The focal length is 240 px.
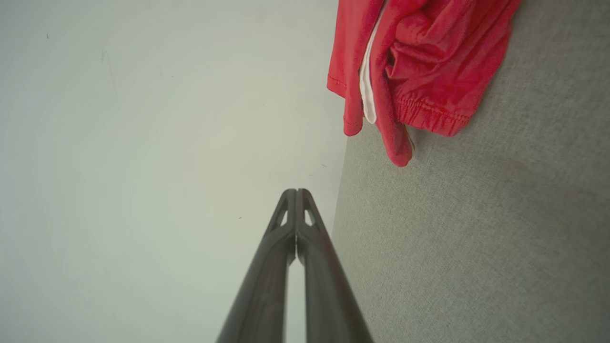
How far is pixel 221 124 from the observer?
0.571 m

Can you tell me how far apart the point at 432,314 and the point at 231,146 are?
1.758ft

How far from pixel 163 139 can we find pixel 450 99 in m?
0.615

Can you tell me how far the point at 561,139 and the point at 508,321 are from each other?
98mm

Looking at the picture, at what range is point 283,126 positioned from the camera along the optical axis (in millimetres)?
583

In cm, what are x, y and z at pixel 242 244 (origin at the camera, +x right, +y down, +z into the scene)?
(-18.7, 22.8, 71.8)

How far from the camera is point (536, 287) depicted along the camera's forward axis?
108 millimetres

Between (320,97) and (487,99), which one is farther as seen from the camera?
(320,97)

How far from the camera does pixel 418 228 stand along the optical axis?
7.61 inches

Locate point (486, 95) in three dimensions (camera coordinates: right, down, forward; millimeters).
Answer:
(104, -43, 131)

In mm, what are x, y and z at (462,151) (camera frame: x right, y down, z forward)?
(102, -12, 149)

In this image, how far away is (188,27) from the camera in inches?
18.67

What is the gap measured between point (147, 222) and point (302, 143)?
523mm

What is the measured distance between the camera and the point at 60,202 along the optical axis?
0.616 meters

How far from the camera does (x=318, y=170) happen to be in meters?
0.648

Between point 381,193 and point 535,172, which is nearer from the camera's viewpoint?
point 535,172

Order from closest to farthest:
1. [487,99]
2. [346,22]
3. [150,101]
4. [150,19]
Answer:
[487,99] < [346,22] < [150,19] < [150,101]

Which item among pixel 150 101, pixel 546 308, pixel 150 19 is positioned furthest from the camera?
pixel 150 101

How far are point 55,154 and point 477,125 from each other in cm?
83.6

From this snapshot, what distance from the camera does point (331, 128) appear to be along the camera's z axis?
59.1 centimetres

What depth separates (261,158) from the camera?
2.035 feet

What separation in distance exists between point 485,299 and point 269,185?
22.25 inches

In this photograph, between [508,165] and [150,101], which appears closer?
[508,165]
